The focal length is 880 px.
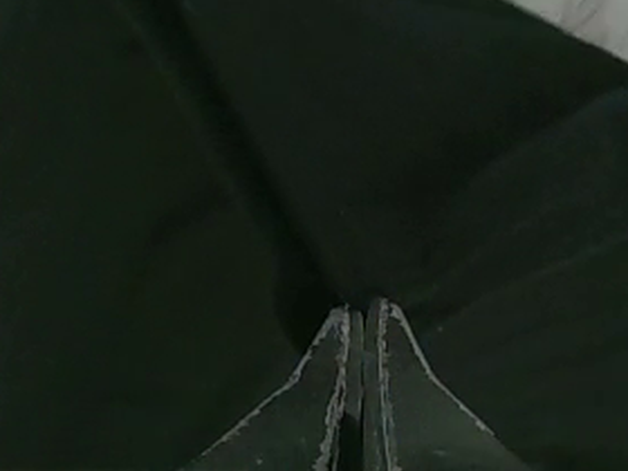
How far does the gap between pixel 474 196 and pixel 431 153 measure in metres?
0.025

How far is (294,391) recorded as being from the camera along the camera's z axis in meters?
0.105

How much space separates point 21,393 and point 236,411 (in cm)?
8.5

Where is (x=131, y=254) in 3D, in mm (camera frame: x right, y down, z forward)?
(-66, 7, 326)

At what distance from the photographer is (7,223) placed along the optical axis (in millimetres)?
304

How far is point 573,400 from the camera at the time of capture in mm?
428

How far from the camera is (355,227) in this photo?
0.331 meters

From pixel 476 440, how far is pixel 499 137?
0.259 m

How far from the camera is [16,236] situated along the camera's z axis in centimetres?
30.7

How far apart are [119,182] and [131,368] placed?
3.11 inches

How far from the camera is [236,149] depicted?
0.315m

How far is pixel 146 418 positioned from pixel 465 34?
0.195 meters

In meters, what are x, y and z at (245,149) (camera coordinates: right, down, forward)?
(-0.024, -0.031, 0.315)

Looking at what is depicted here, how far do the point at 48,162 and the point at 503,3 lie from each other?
0.173 meters

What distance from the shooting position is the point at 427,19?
0.314 meters

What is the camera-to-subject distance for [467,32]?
12.56 inches

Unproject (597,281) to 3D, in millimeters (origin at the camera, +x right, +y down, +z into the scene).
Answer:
(129, 21, 393)

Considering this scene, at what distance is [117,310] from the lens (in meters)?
0.335
